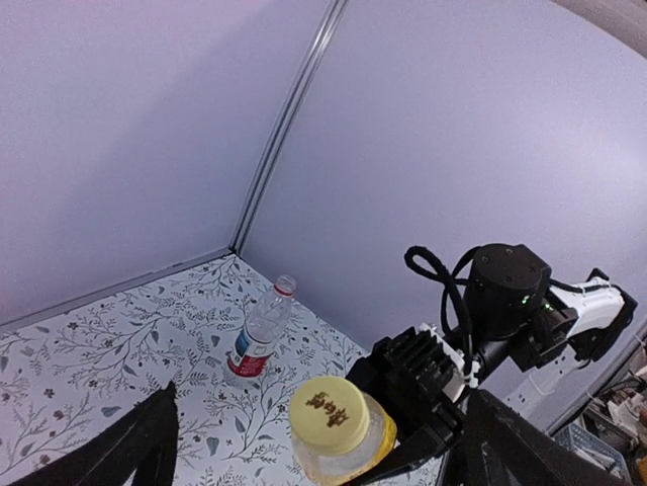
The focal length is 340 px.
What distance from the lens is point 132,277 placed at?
66.5 cm

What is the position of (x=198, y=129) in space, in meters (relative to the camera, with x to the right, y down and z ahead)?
(-0.237, -0.213, 0.622)

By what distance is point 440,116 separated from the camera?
0.689 meters

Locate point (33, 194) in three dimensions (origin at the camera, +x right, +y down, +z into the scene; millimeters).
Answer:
(-416, -63, 380)

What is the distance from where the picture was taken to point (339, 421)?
11.8 centimetres

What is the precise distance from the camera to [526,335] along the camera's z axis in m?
0.263

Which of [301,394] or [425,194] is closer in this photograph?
[301,394]

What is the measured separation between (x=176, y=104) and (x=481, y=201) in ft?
2.083

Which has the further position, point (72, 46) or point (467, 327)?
point (72, 46)

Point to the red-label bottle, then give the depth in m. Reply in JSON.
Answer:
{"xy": [259, 334], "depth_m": 0.504}

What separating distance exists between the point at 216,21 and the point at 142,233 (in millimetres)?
428

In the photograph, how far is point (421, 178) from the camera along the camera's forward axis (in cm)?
73.3

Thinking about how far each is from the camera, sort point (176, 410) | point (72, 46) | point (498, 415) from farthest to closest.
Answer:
point (72, 46), point (176, 410), point (498, 415)

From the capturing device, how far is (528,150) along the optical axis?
61.7 centimetres

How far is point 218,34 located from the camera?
0.524m

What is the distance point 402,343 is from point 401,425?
0.304 feet

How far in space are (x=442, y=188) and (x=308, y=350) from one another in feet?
1.488

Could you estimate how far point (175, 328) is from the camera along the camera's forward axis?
1.979ft
